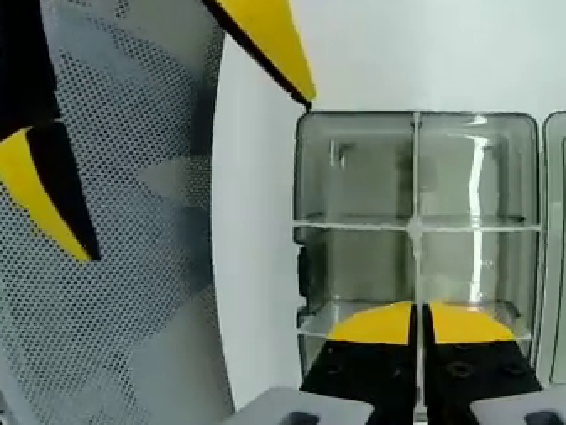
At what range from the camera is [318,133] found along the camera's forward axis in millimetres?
172

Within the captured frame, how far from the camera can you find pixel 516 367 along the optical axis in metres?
0.062

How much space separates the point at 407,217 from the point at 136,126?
0.629ft

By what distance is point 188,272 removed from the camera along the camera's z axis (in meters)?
0.273

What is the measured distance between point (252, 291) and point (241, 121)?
11.2 centimetres

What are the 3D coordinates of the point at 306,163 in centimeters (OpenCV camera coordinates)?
(1.2, -2.4, 17.3)

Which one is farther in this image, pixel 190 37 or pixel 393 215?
pixel 190 37

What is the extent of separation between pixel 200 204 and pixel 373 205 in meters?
0.140

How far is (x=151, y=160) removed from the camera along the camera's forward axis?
248mm

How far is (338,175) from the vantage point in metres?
0.208

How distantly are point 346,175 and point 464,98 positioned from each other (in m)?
0.084

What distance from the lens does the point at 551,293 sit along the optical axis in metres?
0.138

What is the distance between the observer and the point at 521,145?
0.455ft

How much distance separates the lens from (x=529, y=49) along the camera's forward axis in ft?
0.521

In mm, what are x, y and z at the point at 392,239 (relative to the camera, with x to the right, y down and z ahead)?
(62, 16, 198)

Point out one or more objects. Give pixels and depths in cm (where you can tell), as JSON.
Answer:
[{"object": "box", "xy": [346, 177], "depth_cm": 20.6}, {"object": "thin clear divider", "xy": [417, 241]}]

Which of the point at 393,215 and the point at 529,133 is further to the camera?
the point at 393,215

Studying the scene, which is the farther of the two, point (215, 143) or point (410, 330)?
point (215, 143)
